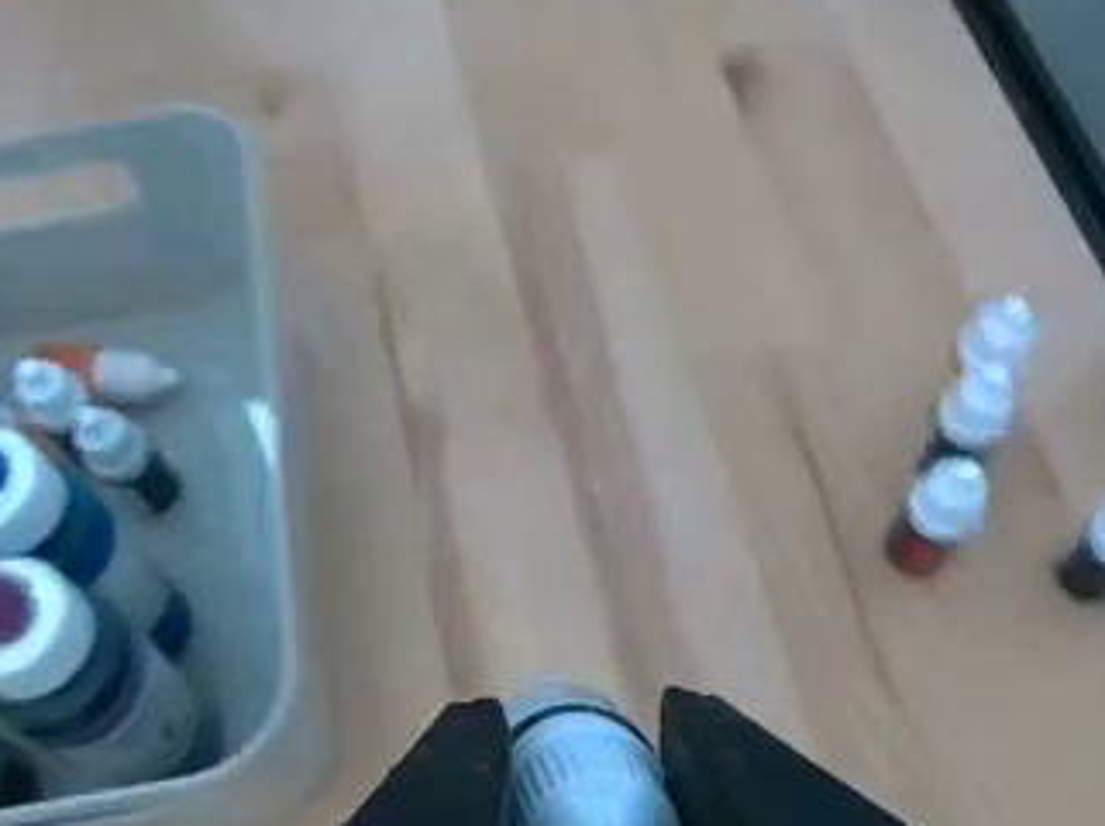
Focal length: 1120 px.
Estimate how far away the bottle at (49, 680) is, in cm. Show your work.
Real size ≈ 3.3 cm
Edge pixels: (14, 722), (112, 607)
Size in pixels = sqrt((112 - 14)^2 + (722 - 607)^2) = 151 px
Depth = focal length * real size / size in pixels = 1120 * 3.3 / 151 = 24.5 cm
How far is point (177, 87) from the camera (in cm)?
43.6
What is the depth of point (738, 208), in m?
0.39
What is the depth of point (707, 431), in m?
0.35
